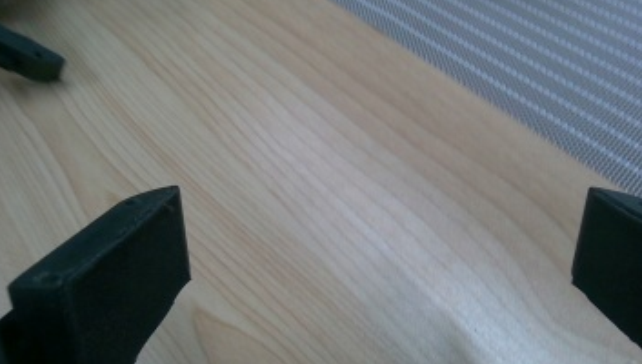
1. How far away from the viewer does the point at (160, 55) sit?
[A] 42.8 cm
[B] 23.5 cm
[B]
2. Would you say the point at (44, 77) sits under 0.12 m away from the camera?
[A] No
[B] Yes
[A]
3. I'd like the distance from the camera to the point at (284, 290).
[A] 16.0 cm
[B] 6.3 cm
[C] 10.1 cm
[A]
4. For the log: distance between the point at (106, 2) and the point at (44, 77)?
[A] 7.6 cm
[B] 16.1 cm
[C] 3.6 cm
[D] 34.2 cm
[A]
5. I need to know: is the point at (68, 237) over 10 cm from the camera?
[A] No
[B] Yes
[B]
